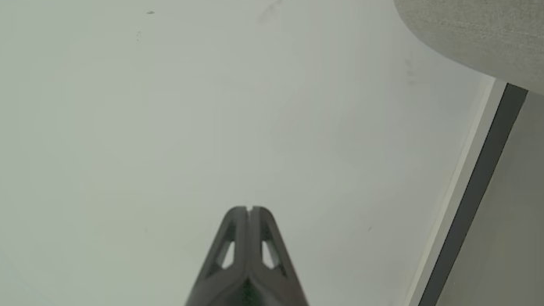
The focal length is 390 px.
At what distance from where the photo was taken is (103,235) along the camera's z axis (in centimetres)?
65.3

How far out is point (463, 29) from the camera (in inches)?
11.85

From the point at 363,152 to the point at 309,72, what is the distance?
0.165 meters

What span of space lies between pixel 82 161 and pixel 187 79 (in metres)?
0.220

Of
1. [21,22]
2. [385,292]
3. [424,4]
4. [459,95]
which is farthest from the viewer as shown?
[385,292]

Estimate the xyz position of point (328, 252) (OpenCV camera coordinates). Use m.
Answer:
(0.106, 0.191, 0.719)

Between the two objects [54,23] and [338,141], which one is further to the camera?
[338,141]

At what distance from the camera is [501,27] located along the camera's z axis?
25.7 cm

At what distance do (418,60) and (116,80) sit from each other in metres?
0.454

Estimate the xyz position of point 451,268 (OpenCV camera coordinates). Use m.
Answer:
(0.363, 0.234, 0.766)

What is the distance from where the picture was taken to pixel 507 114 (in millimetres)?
644

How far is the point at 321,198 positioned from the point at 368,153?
11.1 cm

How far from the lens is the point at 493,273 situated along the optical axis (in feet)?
2.177

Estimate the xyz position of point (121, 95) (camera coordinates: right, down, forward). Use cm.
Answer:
(-22.9, -8.7, 56.9)

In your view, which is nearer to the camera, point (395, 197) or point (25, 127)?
point (25, 127)

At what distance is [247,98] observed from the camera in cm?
59.2

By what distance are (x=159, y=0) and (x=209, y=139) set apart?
20.9cm

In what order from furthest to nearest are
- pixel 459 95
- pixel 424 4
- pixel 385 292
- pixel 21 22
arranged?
pixel 385 292 > pixel 459 95 > pixel 21 22 > pixel 424 4

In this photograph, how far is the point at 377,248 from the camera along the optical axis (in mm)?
728

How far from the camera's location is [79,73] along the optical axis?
1.809 ft

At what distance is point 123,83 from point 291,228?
37.3cm

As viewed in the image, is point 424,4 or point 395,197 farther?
point 395,197

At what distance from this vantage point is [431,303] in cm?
79.3
